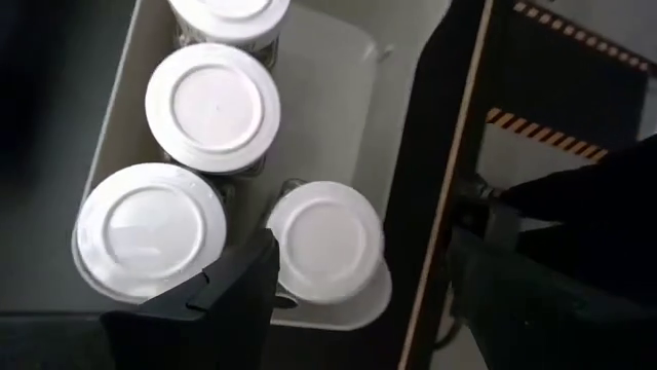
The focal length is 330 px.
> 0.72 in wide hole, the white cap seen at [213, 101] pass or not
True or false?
False
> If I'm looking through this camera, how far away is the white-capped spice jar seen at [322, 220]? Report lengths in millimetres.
Its depth is about 117 mm.
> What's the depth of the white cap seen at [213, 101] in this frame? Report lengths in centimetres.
Roughly 11.0 cm from the viewpoint.
